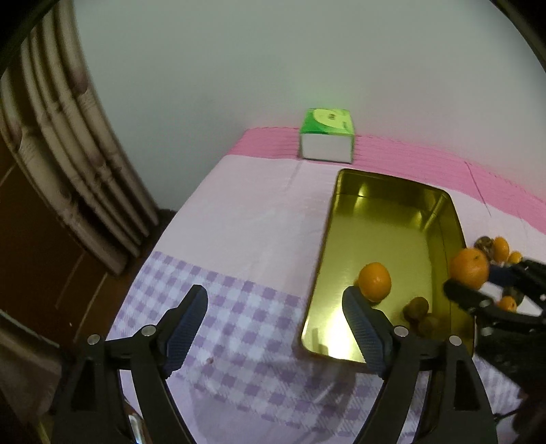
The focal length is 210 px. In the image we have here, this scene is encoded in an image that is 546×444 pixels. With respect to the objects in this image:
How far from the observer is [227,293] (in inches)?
8.95

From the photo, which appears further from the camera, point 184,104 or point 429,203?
point 184,104

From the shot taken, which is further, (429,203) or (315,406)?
(429,203)

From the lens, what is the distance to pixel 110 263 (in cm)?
76.4

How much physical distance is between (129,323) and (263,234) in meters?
0.222

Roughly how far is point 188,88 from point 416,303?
647 millimetres

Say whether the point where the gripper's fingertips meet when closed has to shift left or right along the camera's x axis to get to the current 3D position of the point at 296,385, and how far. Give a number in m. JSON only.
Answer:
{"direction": "right", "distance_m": 0.021}

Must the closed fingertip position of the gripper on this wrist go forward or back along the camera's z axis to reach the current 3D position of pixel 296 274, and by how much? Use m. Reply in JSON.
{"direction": "forward", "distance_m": 0.103}

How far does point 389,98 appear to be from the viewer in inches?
12.72

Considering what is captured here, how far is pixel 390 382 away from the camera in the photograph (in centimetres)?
4.6

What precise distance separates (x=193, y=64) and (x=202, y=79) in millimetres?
52

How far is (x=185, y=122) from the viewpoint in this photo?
20.89 inches

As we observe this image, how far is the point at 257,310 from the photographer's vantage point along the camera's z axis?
0.691 feet

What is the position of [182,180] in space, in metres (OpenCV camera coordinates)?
(-0.361, -0.202, 0.760)

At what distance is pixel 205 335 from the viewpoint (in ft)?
0.652

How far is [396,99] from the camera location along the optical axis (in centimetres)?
31.8

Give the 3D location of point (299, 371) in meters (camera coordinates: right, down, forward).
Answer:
(0.025, 0.133, 0.168)

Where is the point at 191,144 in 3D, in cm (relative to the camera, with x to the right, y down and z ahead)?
(-26.6, -28.0, 60.0)

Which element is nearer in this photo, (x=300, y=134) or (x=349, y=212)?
(x=349, y=212)

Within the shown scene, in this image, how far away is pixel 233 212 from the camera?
30.7 centimetres

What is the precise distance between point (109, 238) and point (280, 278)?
94.5 centimetres

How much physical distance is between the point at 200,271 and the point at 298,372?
165mm

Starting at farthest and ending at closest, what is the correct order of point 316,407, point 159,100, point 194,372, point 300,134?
point 159,100
point 300,134
point 194,372
point 316,407

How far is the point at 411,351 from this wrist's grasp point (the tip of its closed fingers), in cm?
9.1

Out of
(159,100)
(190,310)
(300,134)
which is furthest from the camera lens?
(159,100)

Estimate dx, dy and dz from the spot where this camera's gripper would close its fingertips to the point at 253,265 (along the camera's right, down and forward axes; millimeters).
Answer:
(-24, 6, 116)

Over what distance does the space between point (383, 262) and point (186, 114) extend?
607mm
